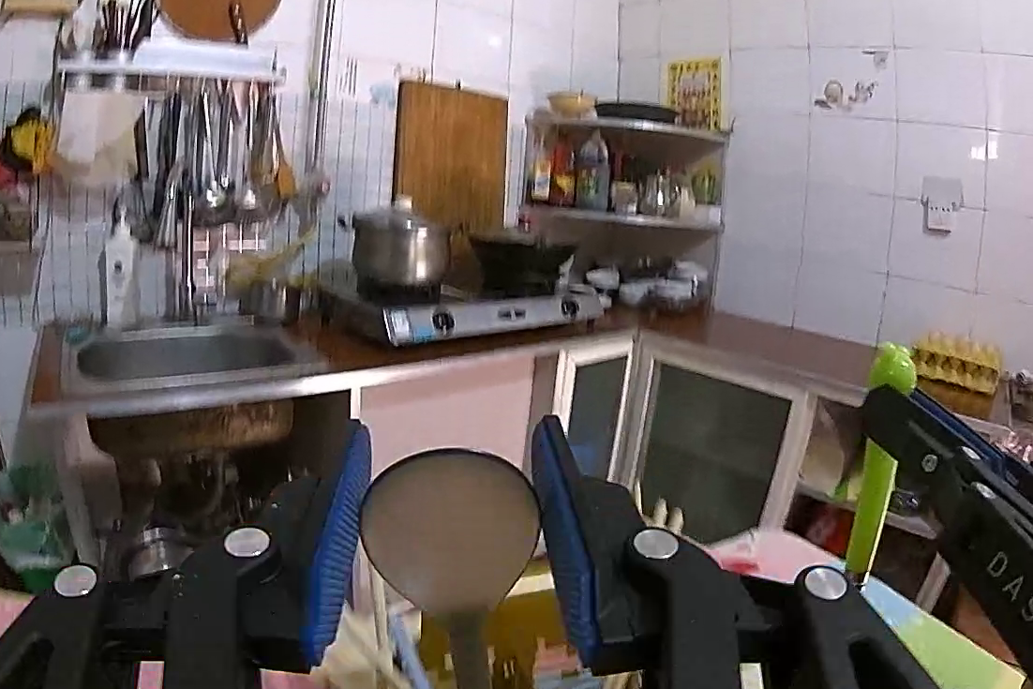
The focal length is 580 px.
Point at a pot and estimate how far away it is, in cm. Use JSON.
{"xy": [399, 248], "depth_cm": 132.3}
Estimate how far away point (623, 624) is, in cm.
6.5
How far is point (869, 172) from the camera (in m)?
1.466
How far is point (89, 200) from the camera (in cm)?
120.6
